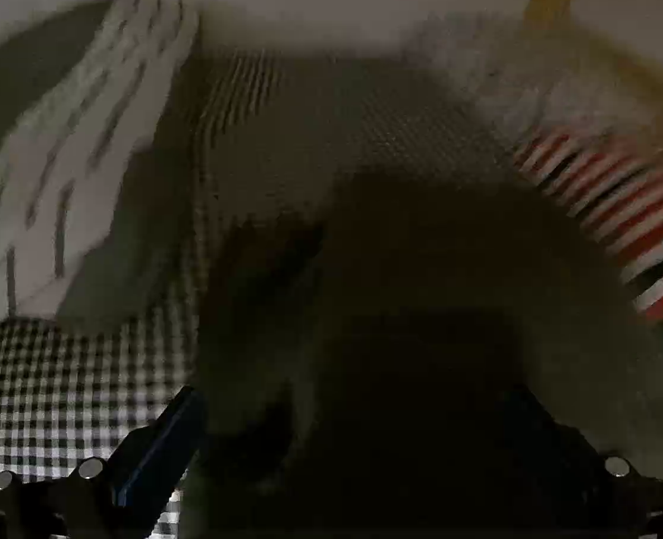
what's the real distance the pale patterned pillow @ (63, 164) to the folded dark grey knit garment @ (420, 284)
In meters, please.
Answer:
0.351 m.
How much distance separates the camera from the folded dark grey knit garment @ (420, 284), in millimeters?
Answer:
204 mm.
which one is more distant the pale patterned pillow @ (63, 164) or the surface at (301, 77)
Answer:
The surface at (301, 77).
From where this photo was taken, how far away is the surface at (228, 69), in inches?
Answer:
27.0 in.
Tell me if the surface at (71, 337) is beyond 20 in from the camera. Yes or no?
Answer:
No.
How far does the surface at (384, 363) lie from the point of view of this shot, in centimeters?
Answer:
17.2 cm.
